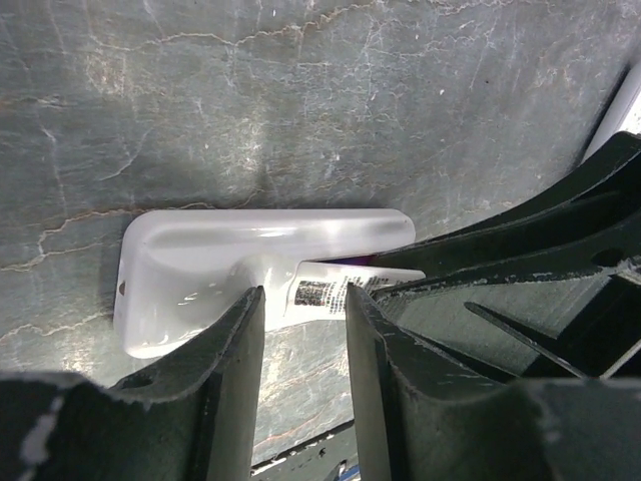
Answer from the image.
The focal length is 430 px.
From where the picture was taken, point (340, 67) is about 15.3 centimeters away.
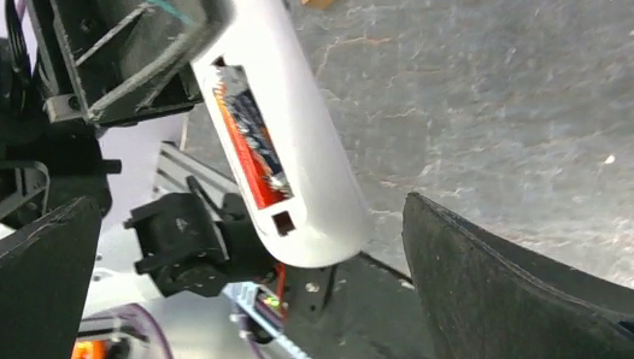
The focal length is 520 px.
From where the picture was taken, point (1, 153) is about 28.0 centimeters away.
